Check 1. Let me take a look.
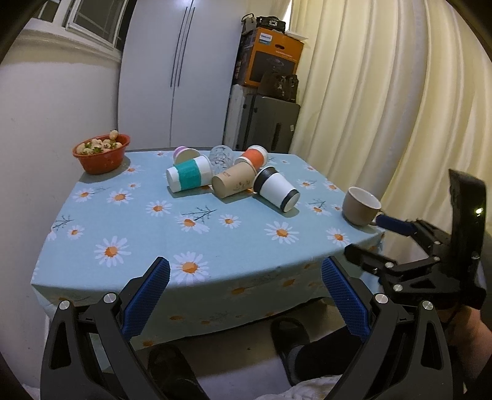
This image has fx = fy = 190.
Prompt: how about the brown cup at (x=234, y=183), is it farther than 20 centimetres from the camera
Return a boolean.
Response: True

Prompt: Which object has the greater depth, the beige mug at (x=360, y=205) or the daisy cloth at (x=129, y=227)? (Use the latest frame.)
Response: The beige mug is the farther one.

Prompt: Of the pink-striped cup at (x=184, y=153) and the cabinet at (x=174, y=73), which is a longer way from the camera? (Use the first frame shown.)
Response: It's the cabinet.

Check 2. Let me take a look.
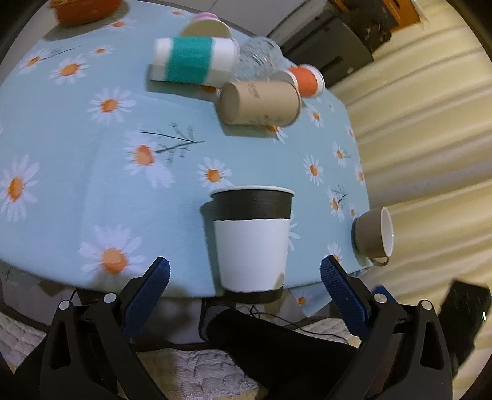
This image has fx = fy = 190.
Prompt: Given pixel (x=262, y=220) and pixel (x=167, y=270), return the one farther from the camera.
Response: That would be pixel (x=262, y=220).

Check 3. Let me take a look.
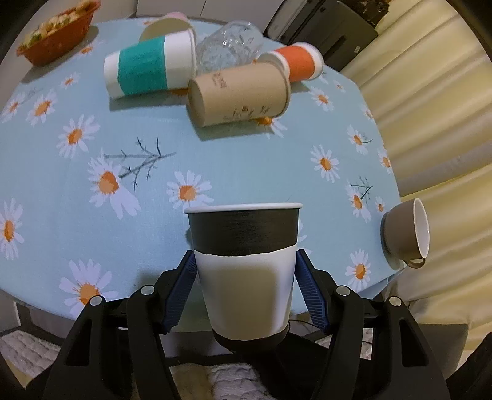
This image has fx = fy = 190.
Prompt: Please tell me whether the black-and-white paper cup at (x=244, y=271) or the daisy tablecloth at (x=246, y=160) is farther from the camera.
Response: That would be the daisy tablecloth.

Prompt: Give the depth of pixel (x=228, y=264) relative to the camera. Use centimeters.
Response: Approximately 8.7 centimetres.

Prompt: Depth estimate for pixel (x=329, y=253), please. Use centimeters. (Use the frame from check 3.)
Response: That's 20.1 centimetres.

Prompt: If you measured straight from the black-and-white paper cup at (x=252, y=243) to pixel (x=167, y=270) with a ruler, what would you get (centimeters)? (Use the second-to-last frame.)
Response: 6.4 centimetres or so.

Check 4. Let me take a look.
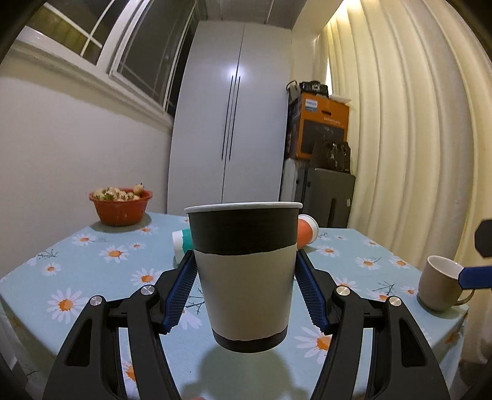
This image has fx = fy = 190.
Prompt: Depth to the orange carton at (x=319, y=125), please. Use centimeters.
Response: Looks like 129.6 centimetres.

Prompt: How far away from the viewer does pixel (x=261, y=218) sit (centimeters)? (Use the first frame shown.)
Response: Pixel (x=261, y=218) sits about 38.3 centimetres away.

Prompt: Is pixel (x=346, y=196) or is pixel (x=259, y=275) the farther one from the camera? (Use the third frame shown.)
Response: Pixel (x=346, y=196) is further away.

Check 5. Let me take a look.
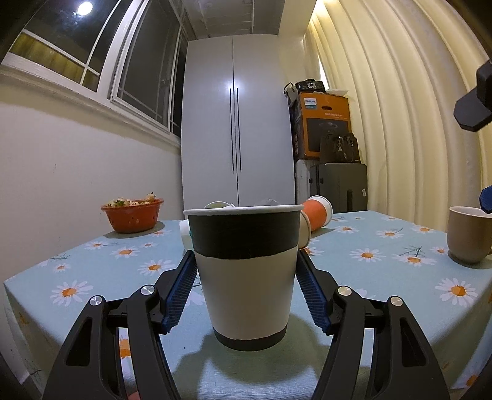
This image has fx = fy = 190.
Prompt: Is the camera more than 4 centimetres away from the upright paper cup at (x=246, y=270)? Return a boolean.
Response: True

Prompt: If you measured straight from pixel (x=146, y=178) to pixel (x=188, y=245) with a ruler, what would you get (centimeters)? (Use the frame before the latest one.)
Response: Roughly 116.9 centimetres in a straight line.

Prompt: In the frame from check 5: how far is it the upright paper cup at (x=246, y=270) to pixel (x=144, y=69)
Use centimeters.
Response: 148.9 centimetres or so.

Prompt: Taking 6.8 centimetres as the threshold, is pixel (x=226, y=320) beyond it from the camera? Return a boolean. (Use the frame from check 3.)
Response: True

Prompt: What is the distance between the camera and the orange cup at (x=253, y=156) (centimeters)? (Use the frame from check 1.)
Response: It's about 51.8 centimetres away.

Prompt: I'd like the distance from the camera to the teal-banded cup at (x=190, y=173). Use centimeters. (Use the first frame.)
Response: Close to 38.3 centimetres.

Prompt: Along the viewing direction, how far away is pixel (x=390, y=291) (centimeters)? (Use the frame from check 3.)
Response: The depth is 56.9 centimetres.

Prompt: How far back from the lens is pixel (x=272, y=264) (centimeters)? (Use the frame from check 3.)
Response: 8.8 centimetres from the camera.

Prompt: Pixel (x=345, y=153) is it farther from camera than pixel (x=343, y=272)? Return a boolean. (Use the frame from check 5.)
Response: True

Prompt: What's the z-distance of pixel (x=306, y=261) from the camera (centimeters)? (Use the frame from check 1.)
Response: Roughly 31.3 centimetres.

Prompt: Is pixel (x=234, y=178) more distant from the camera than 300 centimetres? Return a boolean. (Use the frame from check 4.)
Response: False

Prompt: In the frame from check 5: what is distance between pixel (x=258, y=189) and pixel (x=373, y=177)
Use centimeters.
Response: About 95.3 centimetres, straight-line.

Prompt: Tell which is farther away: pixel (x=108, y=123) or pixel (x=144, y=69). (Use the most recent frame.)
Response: Pixel (x=144, y=69) is farther.

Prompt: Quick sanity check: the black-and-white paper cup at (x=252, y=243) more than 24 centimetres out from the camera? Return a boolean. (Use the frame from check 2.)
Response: False

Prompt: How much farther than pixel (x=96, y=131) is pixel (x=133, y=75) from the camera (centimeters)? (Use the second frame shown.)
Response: About 2.7 centimetres.

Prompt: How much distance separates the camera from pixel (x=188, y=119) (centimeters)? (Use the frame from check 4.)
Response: It's about 148.9 centimetres away.

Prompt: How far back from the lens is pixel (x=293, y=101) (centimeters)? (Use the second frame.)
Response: Estimated at 20.6 centimetres.

